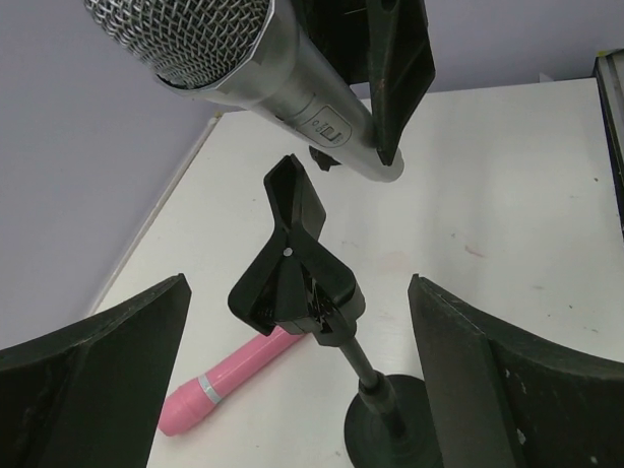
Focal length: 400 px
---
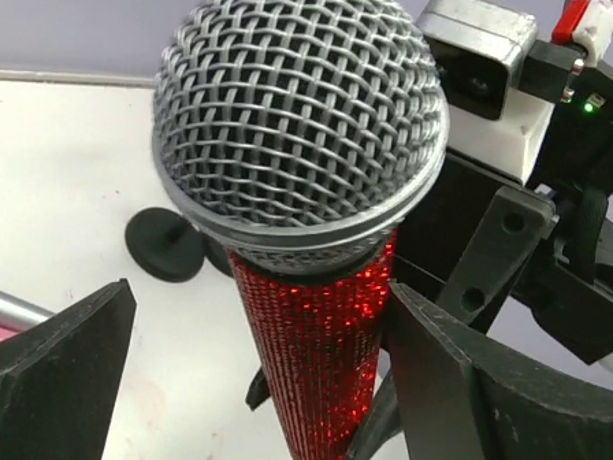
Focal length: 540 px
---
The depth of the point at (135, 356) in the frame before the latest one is 11 cm.
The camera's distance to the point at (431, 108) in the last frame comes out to 10 cm.
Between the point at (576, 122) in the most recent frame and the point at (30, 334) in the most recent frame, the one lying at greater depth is the point at (576, 122) in the most recent frame.
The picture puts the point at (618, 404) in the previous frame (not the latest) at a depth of 5 cm.
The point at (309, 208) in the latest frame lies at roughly 9 cm from the camera.
